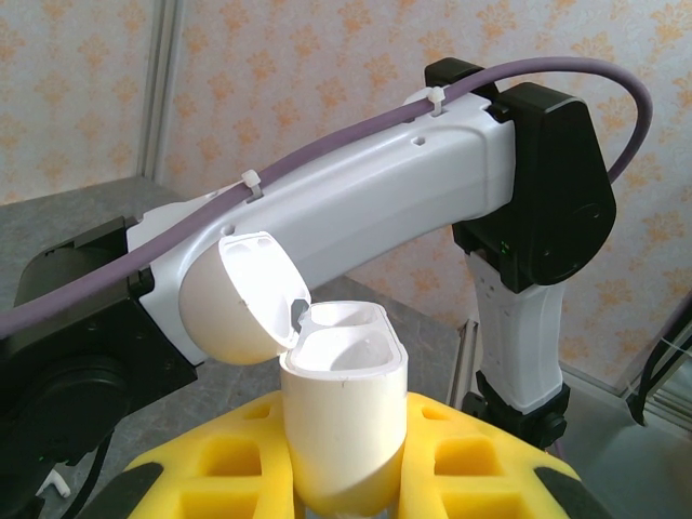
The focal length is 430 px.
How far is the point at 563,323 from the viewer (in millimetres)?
735

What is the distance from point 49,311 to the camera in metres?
0.150

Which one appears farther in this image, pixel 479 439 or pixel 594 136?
pixel 594 136

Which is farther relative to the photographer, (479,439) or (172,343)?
(172,343)

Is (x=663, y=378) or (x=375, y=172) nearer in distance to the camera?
(x=375, y=172)

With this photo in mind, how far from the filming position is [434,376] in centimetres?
61.1

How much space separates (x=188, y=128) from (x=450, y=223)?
2.547 feet

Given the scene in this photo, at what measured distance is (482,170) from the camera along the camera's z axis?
19.9cm

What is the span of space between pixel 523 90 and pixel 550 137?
0.094ft

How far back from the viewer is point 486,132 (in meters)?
0.188

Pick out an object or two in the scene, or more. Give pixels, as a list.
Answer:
- open charging case (346, 368)

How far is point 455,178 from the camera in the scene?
0.645ft

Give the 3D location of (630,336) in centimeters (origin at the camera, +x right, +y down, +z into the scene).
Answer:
(48.7, 12.8, 70.7)

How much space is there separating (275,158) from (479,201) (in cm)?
65.6

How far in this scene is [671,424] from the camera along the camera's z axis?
70.7cm

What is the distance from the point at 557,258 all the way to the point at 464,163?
8.6 centimetres

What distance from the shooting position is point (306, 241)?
185 mm

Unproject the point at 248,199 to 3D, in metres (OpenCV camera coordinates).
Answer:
(-0.040, -0.026, 0.183)
